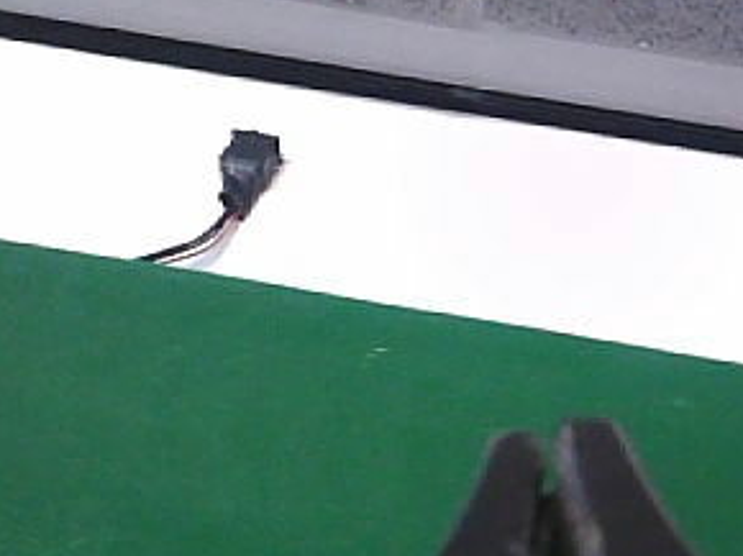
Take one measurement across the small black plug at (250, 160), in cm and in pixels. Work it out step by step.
Physical size ≈ 3.5 cm
Edges: (225, 206), (265, 135)
Apparent size = √((265 - 225)² + (206 - 135)²) = 81 px
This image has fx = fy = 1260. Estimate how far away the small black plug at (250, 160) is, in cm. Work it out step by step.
Distance from the camera = focal length · physical size / apparent size = 1260 · 3.5 / 81 = 54.4 cm
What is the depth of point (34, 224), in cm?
50.0
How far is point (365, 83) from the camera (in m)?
0.568
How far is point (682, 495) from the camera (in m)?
0.342
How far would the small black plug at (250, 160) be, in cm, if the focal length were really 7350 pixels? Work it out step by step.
Distance from the camera = focal length · physical size / apparent size = 7350 · 3.5 / 81 = 317.6 cm
